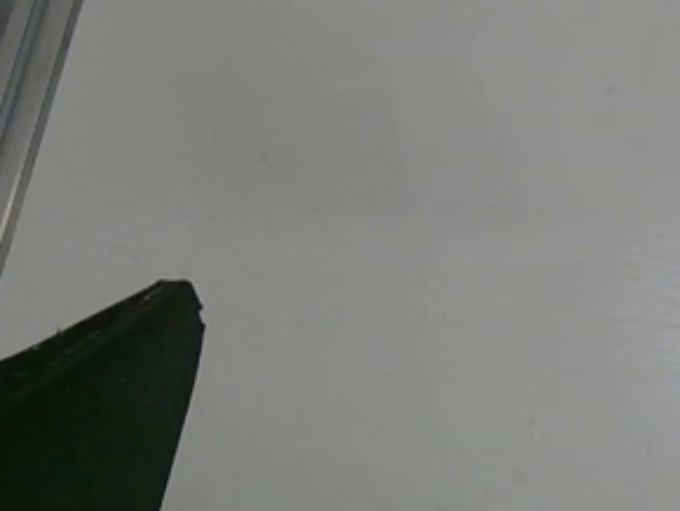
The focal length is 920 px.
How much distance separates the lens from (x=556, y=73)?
15.52 inches

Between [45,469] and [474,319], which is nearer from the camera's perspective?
[45,469]

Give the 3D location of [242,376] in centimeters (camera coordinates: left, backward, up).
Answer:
(3.9, -39.3, -4.9)

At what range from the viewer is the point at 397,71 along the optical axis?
1.340ft

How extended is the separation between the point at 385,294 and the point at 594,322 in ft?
0.287

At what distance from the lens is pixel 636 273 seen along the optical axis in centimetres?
37.0

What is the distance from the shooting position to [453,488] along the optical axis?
36.8 cm

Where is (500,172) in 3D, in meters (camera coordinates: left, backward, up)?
(-0.069, -0.390, 0.036)

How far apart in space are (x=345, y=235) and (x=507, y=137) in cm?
8.2

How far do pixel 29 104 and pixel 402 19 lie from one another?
189mm

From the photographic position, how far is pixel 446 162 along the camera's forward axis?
395mm

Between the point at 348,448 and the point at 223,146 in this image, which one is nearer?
the point at 348,448

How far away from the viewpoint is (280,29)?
1.388ft

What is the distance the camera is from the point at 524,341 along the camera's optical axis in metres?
0.374

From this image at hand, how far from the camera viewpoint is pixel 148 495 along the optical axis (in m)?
0.136

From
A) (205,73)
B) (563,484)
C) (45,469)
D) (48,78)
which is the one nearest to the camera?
(45,469)

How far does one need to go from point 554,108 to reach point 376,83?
3.16 inches

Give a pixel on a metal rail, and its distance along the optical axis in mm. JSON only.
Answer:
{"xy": [26, 71], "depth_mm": 477}
